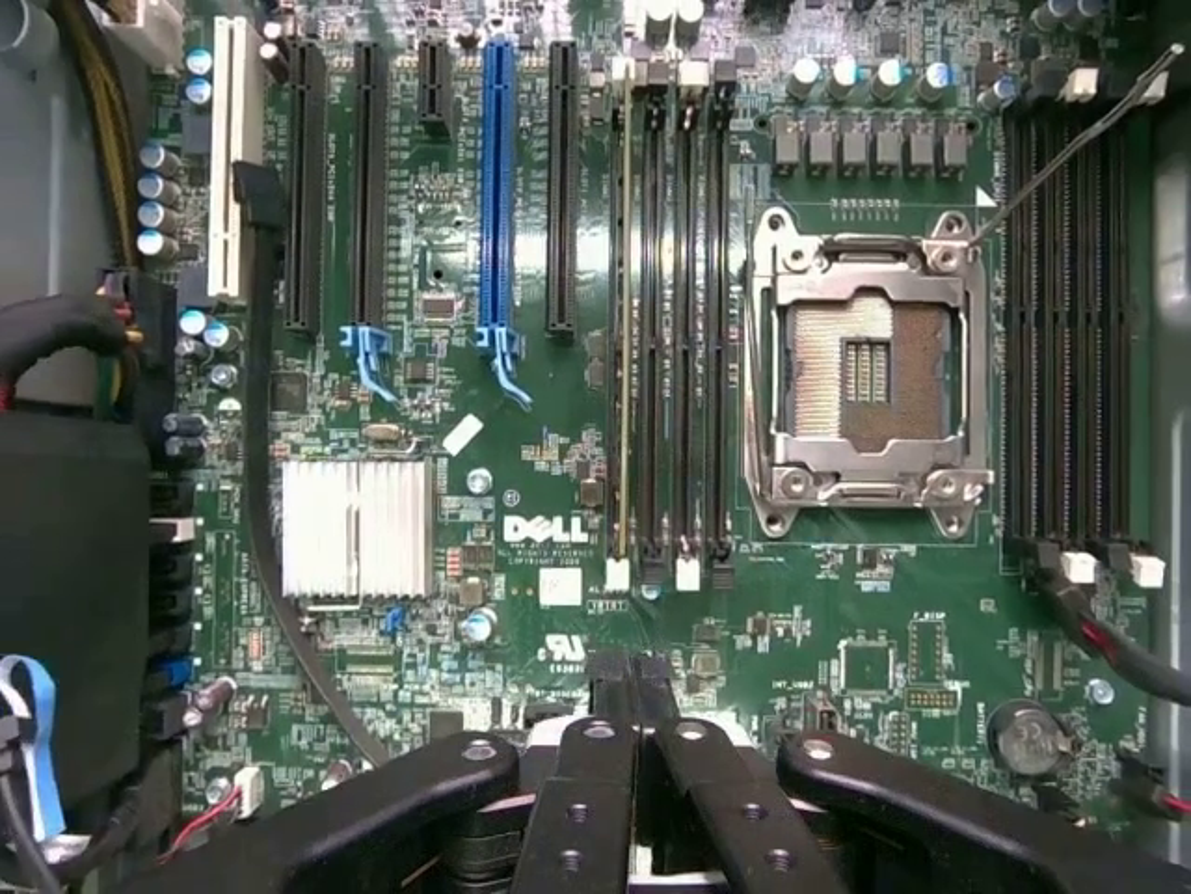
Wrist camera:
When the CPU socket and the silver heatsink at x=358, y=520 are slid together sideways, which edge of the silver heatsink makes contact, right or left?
right
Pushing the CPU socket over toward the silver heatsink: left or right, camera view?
left
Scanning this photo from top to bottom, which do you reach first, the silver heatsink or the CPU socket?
the CPU socket
